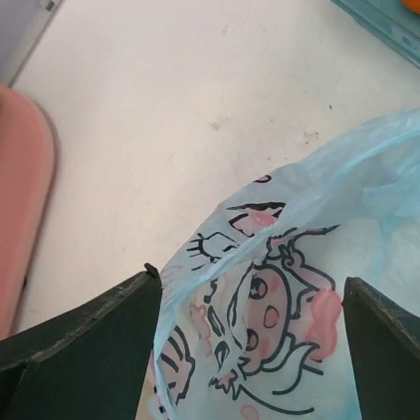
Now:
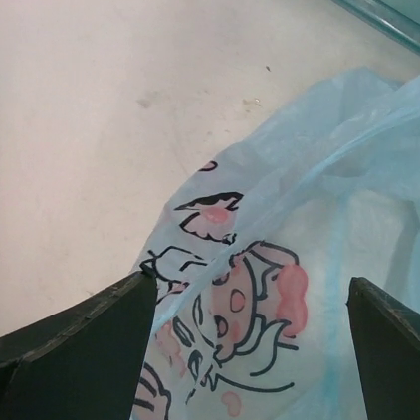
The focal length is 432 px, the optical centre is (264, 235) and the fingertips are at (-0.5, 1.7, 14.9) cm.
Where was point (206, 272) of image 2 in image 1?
[243, 252]
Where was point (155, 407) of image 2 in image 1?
[179, 369]
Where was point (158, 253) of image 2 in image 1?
[206, 236]
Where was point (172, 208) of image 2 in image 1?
[225, 207]
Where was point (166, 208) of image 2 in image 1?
[219, 206]
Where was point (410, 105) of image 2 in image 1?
out of view
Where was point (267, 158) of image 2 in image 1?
[316, 180]
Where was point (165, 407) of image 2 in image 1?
[188, 373]
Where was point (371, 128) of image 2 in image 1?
[406, 132]
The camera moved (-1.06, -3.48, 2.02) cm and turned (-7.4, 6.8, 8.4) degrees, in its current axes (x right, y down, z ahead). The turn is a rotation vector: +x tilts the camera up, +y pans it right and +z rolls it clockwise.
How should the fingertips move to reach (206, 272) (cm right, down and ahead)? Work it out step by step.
Same point in image 1: (243, 252)
Lens distortion: small
Corrected for the turn = (243, 252) rotated by (7.4, -6.8, -8.4) degrees = (190, 203)
Parallax in y = 203 − 272 = -69 px
Pixels from centre = 203 − 235 = -32 px
Depth = (focal length × move down − pixels from centre × move ahead) / parallax = (432 × (-3.48) − (-32) × 2.02) / (-69) = (-1503.36 − (-64.64)) / (-69) = -1438.72 / (-69) = 20.9 cm
Right of the camera = (x − centre x) × depth / focal length = (206 − 264) × 20.9 / 432 = -2.8 cm
Down from the camera = (y − centre y) × depth / focal length = (272 − 235) × 20.9 / 432 = 1.8 cm
From the fingertips = (right, down, depth) − fingertips = (-2.8, 1.8, 20.9) − (-0.5, 1.7, 14.9) = (-2.3, 0.1, 6.0) cm
Would the fingertips close on that exact spot? no
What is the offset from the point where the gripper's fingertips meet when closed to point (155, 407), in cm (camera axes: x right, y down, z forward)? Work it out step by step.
Same point in image 1: (179, 369)
Lens distortion: small
Corrected for the turn = (179, 369) rotated by (7.4, -6.8, -8.4) degrees = (145, 327)
Parallax in y = 327 − 407 = -80 px
Pixels from centre = 327 − 235 = 92 px
Depth = (focal length × move down − pixels from centre × move ahead) / parallax = (432 × (-3.48) − 92 × 2.02) / (-80) = (-1503.36 − 185.84) / (-80) = -1689.2 / (-80) = 21.1 cm
Right of the camera = (x − centre x) × depth / focal length = (155 − 264) × 21.1 / 432 = -5.3 cm
Down from the camera = (y − centre y) × depth / focal length = (407 − 235) × 21.1 / 432 = 8.4 cm
From the fingertips = (right, down, depth) − fingertips = (-5.3, 8.4, 21.1) − (-0.5, 1.7, 14.9) = (-4.8, 6.7, 6.2) cm
Would the fingertips close on that exact spot? no
